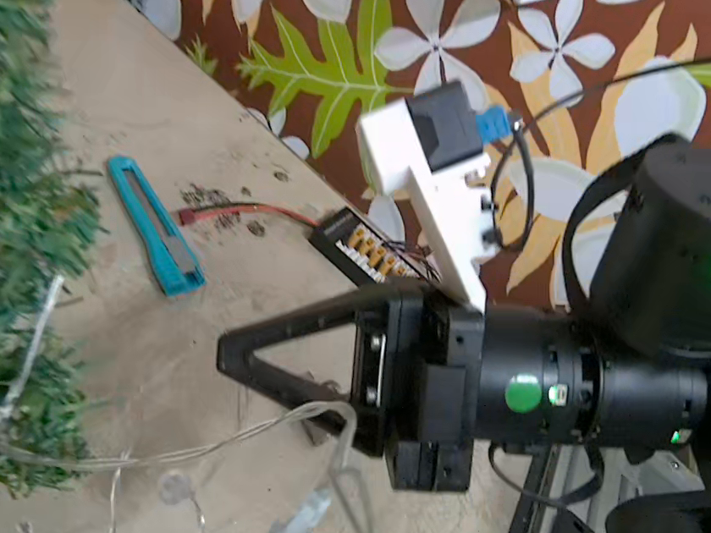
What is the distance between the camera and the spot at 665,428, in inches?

Somewhere near 9.1 inches.

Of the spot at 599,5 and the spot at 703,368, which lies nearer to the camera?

I'd say the spot at 703,368.

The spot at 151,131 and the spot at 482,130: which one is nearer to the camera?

The spot at 482,130 is closest.

